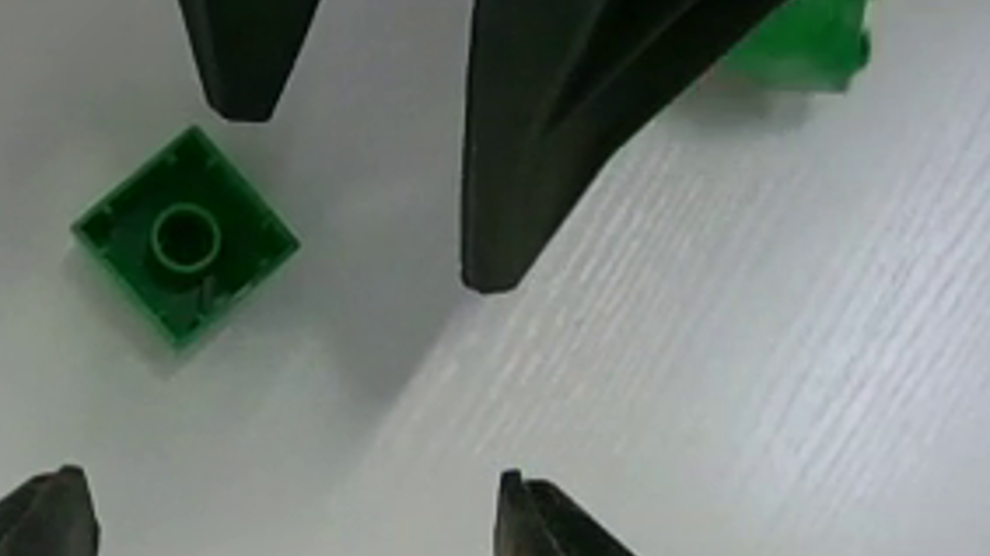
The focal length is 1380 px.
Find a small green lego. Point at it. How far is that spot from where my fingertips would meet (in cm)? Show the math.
Where the fingertips would meet: at (290, 515), depth ≈ 14.9 cm
Small green lego: at (187, 236), depth ≈ 26.9 cm
Ahead = object depth - fingertip depth = 26.9 - 14.9 = 12.0 cm
Right of the fingertips ≈ -2.6 cm
Down from the fingertips ≈ -4.0 cm
Distance = √(ahead² + right² + down²) = √(12.0² + (-2.6)² + (-4.0)²) = 12.9 cm
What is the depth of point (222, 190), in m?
0.27
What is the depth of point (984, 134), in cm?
31.2
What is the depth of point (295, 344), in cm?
28.6
